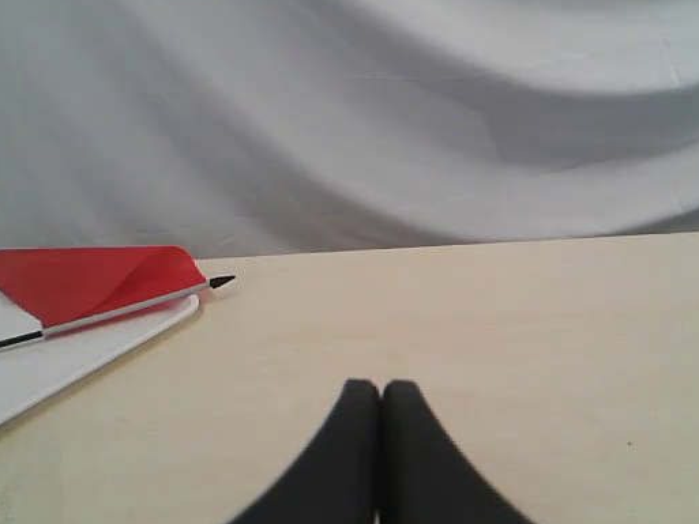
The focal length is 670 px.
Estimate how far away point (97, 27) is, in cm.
102.3
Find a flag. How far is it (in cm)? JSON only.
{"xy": [87, 279], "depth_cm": 59.4}
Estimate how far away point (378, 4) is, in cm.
105.1
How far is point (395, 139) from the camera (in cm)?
116.1
